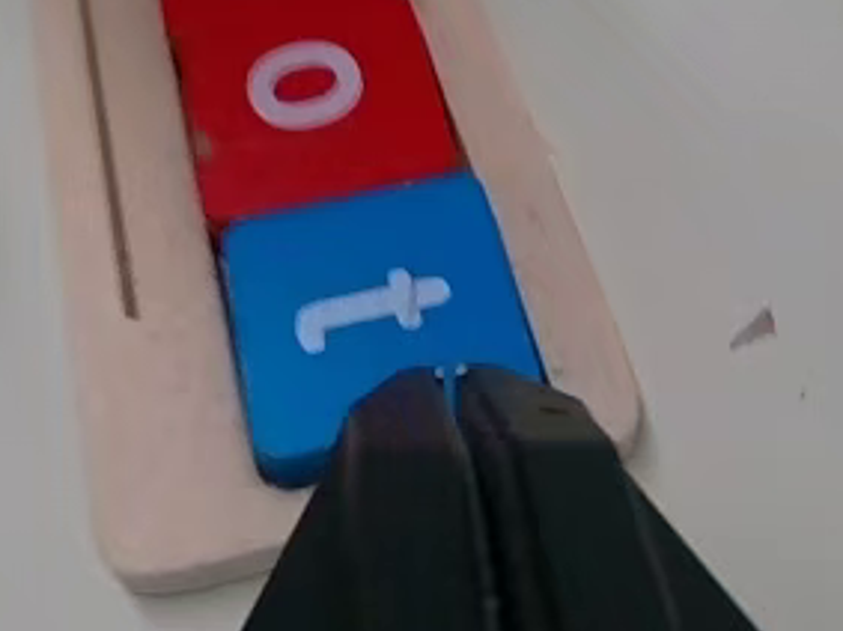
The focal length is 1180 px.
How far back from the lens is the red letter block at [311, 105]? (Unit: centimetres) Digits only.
15.2
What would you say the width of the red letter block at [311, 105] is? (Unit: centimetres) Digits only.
3.2
